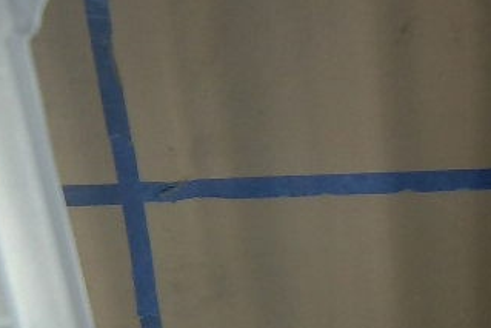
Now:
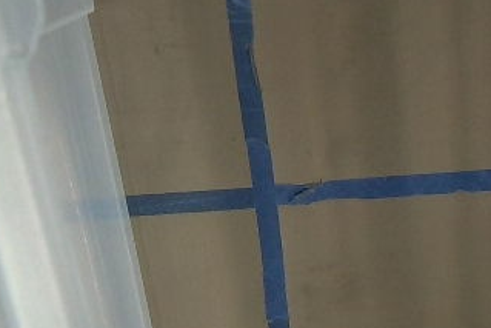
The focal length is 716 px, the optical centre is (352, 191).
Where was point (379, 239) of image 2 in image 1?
[246, 239]
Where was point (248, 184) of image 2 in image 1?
[113, 180]
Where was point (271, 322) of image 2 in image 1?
[142, 318]
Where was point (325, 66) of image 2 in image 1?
[185, 65]
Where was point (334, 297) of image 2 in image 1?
[204, 296]
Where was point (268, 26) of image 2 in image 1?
[126, 23]
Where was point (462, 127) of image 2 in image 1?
[325, 130]
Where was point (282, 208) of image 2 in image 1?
[148, 205]
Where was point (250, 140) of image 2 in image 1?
[113, 137]
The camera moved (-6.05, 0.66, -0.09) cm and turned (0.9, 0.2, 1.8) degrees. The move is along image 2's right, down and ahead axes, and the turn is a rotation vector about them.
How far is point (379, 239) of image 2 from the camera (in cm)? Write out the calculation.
Same point in image 1: (246, 239)
Lens distortion: small
Without the rotation = (246, 239) rotated by (-0.9, -0.2, -1.8) degrees = (245, 254)
Disparity in x = 245 - 379 = -134 px
Pixels from centre = 245 - 352 = -107 px
Depth = (focal length * move right - pixels from centre * move ahead) / disparity = (716 * (-6.05) - (-107) * (-0.09)) / (-134) = (-4331.8 - 9.63) / (-134) = -4341.43 / (-134) = 32.4 cm
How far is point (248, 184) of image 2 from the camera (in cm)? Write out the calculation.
Same point in image 1: (113, 180)
Lens distortion: small
Without the rotation = (113, 180) rotated by (-0.9, -0.2, -1.8) degrees = (110, 199)
Disparity in x = 110 - 248 = -138 px
Pixels from centre = 110 - 352 = -242 px
Depth = (focal length * move right - pixels from centre * move ahead) / disparity = (716 * (-6.05) - (-242) * (-0.09)) / (-138) = (-4331.8 - 21.78) / (-138) = -4353.58 / (-138) = 31.5 cm
